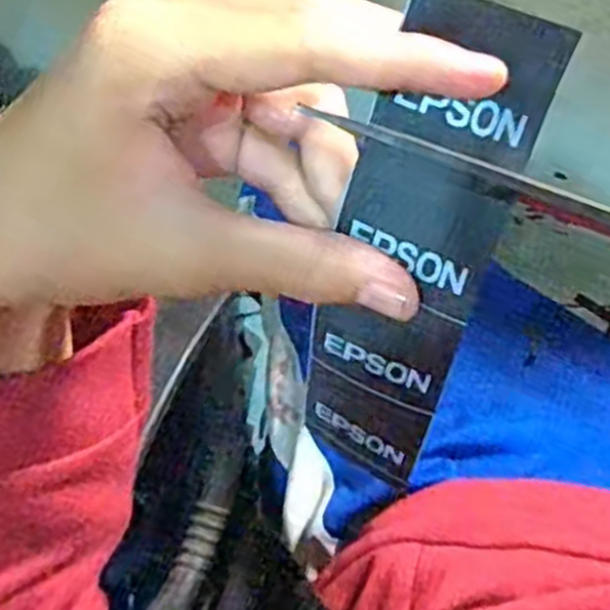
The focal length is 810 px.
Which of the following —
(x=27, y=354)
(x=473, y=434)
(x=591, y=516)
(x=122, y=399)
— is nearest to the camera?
(x=27, y=354)

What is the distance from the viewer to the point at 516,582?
1.300 ft

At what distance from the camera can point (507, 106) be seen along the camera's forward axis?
184mm

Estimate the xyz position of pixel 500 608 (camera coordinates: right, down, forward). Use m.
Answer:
(0.090, 0.134, 0.388)

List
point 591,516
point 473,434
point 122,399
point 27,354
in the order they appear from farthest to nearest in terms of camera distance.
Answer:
1. point 473,434
2. point 591,516
3. point 122,399
4. point 27,354

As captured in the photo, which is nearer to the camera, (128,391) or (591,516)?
(128,391)

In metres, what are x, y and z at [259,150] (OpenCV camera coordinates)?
(-0.012, -0.042, 0.219)

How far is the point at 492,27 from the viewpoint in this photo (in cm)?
17.5

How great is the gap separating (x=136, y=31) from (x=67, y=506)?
0.19 metres

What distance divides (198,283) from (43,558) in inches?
6.42

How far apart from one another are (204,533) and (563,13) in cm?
42.3

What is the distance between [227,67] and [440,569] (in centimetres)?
32.1

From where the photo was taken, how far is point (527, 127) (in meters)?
0.18

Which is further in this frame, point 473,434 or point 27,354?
point 473,434

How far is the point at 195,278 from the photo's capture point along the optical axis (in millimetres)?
199

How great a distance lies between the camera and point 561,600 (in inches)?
14.96

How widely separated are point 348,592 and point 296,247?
0.30m

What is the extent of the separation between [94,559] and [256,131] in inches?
7.99

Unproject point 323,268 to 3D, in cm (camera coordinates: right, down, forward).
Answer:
(0.5, -1.0, 19.9)

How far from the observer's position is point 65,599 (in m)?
0.34

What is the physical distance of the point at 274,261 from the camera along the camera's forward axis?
7.80 inches

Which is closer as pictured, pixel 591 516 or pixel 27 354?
pixel 27 354

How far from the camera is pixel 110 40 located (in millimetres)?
175
